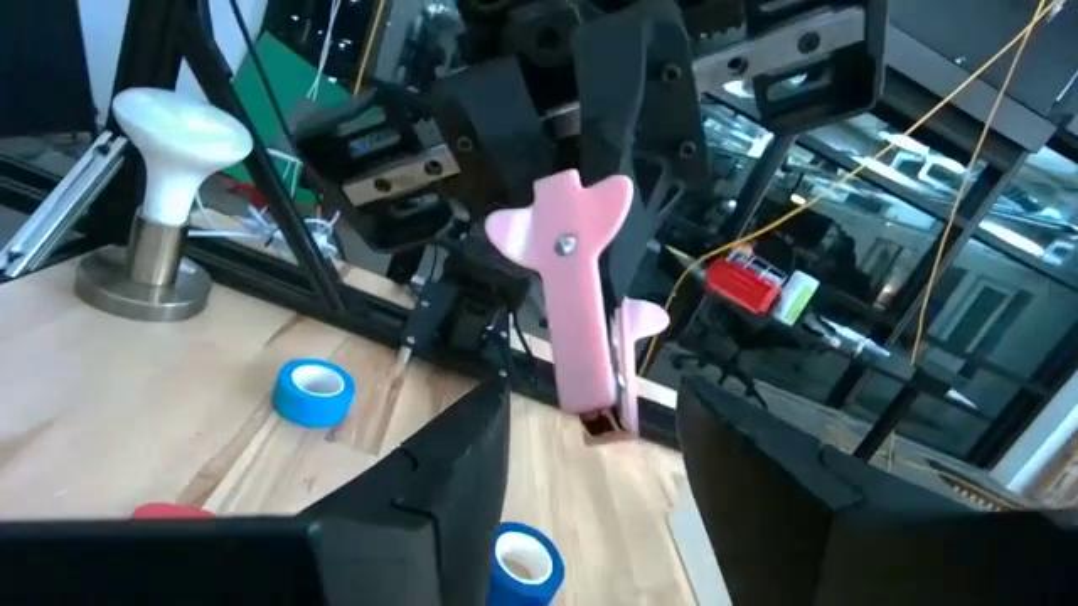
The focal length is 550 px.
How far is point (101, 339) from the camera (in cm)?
41.1
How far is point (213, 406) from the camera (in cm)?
40.0
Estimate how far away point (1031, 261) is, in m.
3.771
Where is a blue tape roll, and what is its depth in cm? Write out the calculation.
Position in the image: (315, 386)
Edges: (276, 381), (350, 405)
Size in pixels = sqrt((350 - 276)**2 + (405 - 381)**2) = 78 px
Physical size ~ 5.8 cm
Depth = focal length * physical size / size in pixels = 550 * 5.8 / 78 = 40.9 cm
